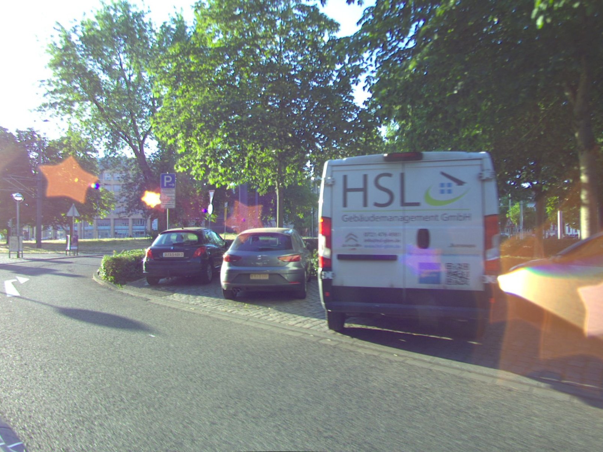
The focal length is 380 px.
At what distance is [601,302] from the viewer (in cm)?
481

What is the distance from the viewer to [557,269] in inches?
213

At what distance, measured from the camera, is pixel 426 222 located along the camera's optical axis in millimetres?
4322

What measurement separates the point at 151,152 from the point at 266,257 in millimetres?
36195

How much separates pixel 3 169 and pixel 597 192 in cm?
5021

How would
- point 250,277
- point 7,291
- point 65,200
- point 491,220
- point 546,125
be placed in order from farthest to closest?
1. point 65,200
2. point 546,125
3. point 7,291
4. point 250,277
5. point 491,220

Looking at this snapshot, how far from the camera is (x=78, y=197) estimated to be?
4437 centimetres

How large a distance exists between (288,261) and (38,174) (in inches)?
1600

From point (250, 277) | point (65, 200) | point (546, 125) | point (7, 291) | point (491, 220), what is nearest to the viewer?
point (491, 220)

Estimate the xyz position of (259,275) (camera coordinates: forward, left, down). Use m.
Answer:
(7.08, 0.80, 0.91)

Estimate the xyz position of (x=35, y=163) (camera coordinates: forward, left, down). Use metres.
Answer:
(42.41, 31.02, -7.13)

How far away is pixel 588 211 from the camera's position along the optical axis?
290 inches

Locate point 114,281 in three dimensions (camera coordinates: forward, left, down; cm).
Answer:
(1019, 520, 149)

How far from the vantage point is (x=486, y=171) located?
426 cm

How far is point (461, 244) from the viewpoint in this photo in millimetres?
4190

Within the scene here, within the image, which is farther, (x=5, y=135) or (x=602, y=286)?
(x=5, y=135)

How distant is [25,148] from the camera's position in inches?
1620

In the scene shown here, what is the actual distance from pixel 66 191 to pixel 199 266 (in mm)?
43884

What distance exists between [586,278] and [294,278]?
4.35 metres

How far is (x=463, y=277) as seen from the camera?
4.22 m

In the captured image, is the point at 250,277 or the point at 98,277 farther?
the point at 98,277

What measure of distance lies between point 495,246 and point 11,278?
14190 mm

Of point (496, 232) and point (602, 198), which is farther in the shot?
point (602, 198)
